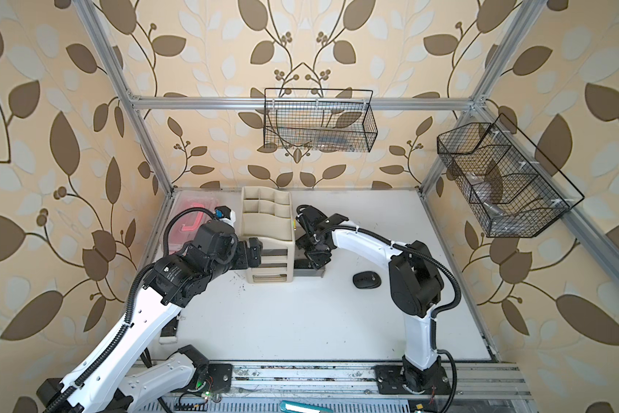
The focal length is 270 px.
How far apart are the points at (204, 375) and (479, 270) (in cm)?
93.9
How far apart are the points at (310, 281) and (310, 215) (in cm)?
28.5
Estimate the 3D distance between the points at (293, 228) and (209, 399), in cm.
50.9
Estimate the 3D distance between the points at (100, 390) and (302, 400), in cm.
52.3
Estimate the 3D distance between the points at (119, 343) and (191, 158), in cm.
87.3
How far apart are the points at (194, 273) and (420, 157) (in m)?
1.06
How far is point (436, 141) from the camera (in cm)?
88.2
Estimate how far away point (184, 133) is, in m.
1.05
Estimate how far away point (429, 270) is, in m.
0.54
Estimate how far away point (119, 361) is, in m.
0.39
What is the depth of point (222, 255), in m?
0.51
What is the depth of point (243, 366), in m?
0.78
